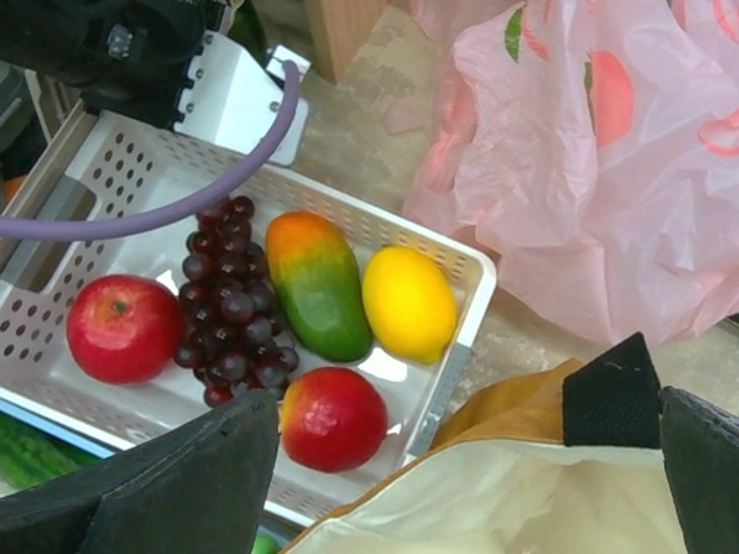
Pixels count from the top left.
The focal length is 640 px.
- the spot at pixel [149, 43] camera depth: 37.6 cm
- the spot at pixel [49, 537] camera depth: 7.2 cm
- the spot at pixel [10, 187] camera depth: 52.5 cm
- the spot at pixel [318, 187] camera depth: 46.8 cm
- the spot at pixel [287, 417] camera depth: 43.8 cm
